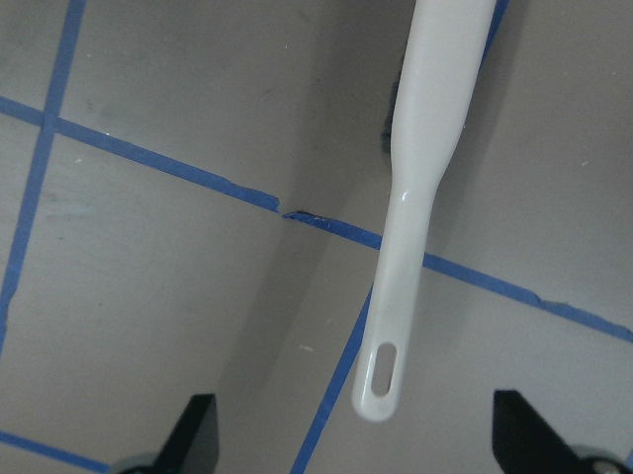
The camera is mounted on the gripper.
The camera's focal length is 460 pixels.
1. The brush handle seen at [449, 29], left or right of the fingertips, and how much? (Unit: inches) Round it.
2 inches to the right.
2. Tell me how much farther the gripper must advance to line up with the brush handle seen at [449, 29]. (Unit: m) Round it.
0.09 meters.
